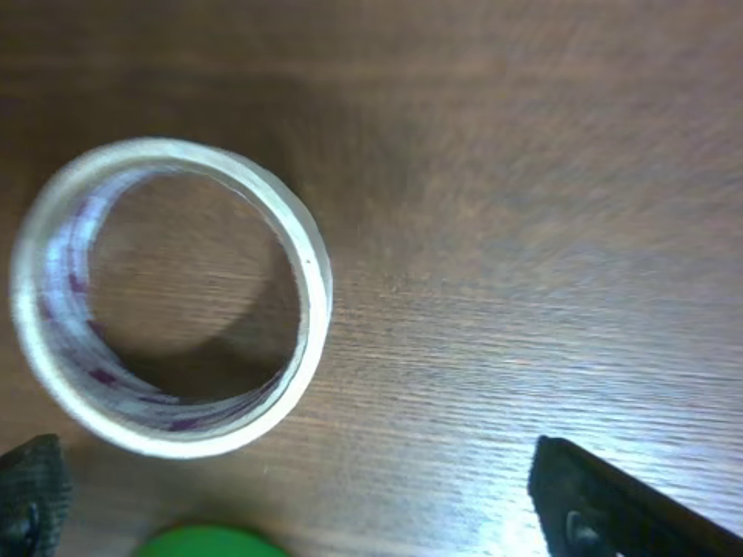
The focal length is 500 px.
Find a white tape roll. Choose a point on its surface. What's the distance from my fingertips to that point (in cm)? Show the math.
Where the fingertips would meet: at (302, 461), depth ≈ 9.5 cm
White tape roll: at (133, 415), depth ≈ 15.9 cm
Forward = object depth - fingertip depth = 15.9 - 9.5 = 6.4 cm
Right of the fingertips ≈ -5.4 cm
Down from the fingertips ≈ 0.9 cm
Total distance = √(forward² + right² + down²) = √(6.4² + (-5.4)² + 0.9²) = 8.4 cm
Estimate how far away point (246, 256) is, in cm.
15.9
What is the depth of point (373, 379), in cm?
16.1
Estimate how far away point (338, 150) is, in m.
0.149
